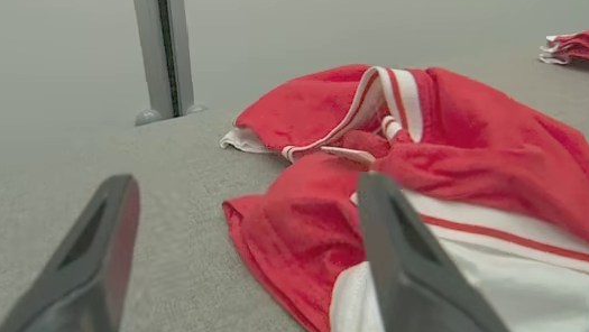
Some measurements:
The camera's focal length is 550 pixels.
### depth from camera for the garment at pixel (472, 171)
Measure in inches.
9.1 in or so.

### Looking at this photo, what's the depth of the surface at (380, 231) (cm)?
Somewhere near 9.3 cm.

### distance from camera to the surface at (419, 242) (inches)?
The camera is 3.4 in from the surface at (419, 242).

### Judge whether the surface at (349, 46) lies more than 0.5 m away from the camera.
yes

